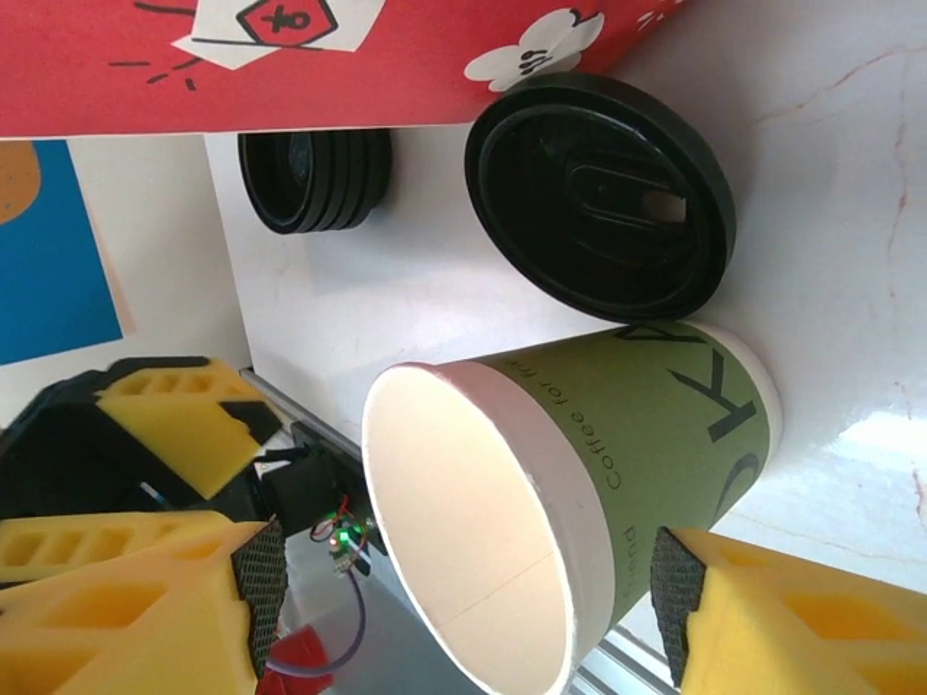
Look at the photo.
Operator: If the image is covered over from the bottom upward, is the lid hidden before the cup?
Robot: no
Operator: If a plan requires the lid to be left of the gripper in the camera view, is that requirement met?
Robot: no
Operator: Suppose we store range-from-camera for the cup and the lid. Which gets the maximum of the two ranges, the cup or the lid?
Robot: the lid
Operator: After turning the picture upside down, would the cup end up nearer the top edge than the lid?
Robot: yes
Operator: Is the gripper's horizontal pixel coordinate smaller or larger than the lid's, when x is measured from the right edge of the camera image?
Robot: larger
